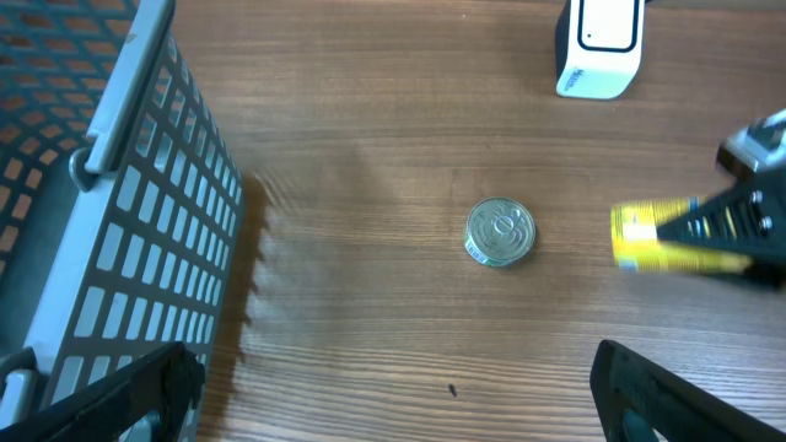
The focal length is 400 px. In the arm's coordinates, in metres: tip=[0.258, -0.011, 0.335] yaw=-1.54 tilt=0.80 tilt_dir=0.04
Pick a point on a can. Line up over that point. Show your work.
Can: pixel (500, 222)
Spot straight below the gripper: (394, 365)
Offset right in the picture ≈ 0.117 m
Offset up in the picture ≈ 0.150 m
Picture right, in the arm's axes = (cos(yaw), sin(yaw)) = (cos(-1.54), sin(-1.54)) = (0.031, -1.000)
Picture up, in the arm's axes = (-sin(yaw), cos(yaw)) = (1.000, 0.031)
Move = offset right * picture right + offset up * picture up = 0.117 * (0.031, -1.000) + 0.150 * (1.000, 0.031) = (0.154, -0.112) m
Goal = tip + move = (0.258, -0.011) + (0.154, -0.112) = (0.412, -0.123) m
Length of the move = sqrt(0.154^2 + (-0.112)^2) = 0.190 m
Lined up before the move (within 0.02 m)? 0.190 >= 0.02, so no
